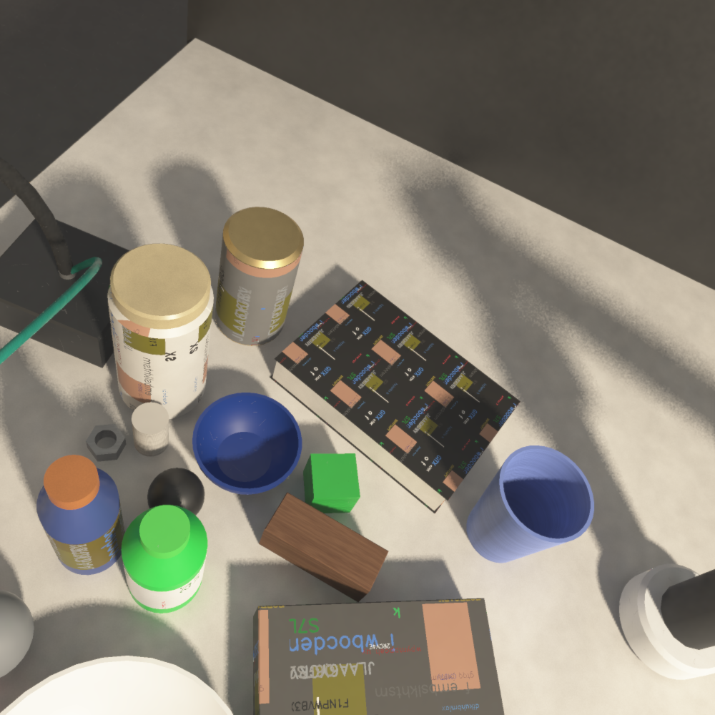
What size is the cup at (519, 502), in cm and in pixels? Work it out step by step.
Physical span: about 10.7 cm
Endpoints: (467, 520), (587, 480)
Span in the image = sqrt((587 - 467)^2 + (520 - 480)^2) = 126 px
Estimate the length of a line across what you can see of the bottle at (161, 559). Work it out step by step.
Physical span: about 5.2 cm
Endpoints: (122, 559), (205, 559)
Span in the image = 205 - 122 = 83 px
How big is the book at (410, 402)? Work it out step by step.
Physical span: about 19.1 cm
Endpoints: (314, 323), (478, 458)
Span in the image = sqrt((478 - 314)^2 + (458 - 323)^2) = 212 px
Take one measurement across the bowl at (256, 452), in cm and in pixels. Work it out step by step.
Physical span: about 8.6 cm
Endpoints: (209, 405), (284, 480)
Span in the image = sqrt((284 - 209)^2 + (480 - 405)^2) = 106 px
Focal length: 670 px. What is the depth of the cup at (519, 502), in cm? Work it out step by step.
Depth = focal length * physical span / span in the image = 670 * 10.7 / 126 = 56.9 cm
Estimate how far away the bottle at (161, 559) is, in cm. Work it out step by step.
Depth = focal length * physical span / span in the image = 670 * 5.2 / 83 = 42.0 cm
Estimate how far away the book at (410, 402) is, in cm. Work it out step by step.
Depth = focal length * physical span / span in the image = 670 * 19.1 / 212 = 60.4 cm
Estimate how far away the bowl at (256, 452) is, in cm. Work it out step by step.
Depth = focal length * physical span / span in the image = 670 * 8.6 / 106 = 54.4 cm
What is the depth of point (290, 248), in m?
0.541
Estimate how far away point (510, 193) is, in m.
0.833
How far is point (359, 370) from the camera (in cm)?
60.1
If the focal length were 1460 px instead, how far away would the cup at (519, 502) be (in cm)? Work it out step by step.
Depth = focal length * physical span / span in the image = 1460 * 10.7 / 126 = 124.0 cm
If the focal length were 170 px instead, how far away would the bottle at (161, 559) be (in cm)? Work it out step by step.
Depth = focal length * physical span / span in the image = 170 * 5.2 / 83 = 10.7 cm
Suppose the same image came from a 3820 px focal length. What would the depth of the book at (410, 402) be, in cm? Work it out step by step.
Depth = focal length * physical span / span in the image = 3820 * 19.1 / 212 = 344.2 cm
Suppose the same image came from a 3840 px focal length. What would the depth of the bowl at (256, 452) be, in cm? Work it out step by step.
Depth = focal length * physical span / span in the image = 3840 * 8.6 / 106 = 311.5 cm
